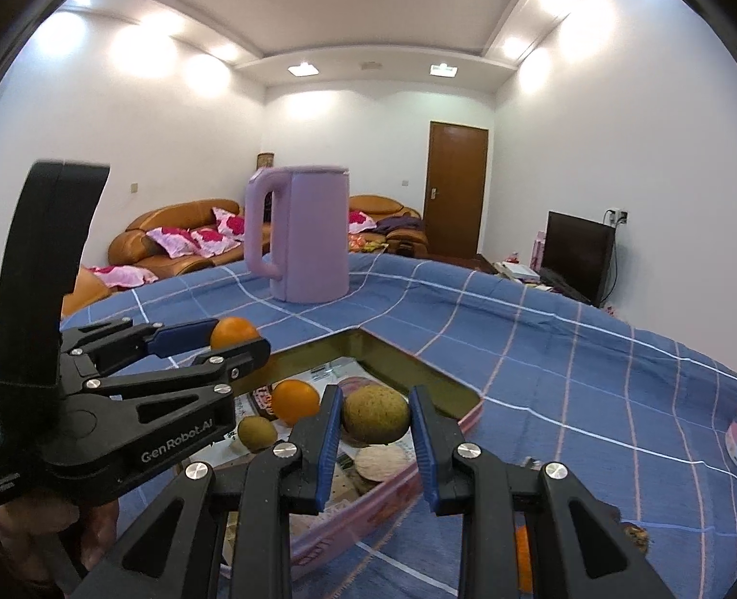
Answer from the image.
Point (522, 188) is at a depth of 2.7 meters.
Relative to the camera, point (486, 362) sits at a depth of 0.3 meters.
In this photo, of point (234, 331) and point (478, 150), the more distant one is point (478, 150).
Measured from the camera, point (138, 202) is 2.1 meters away.
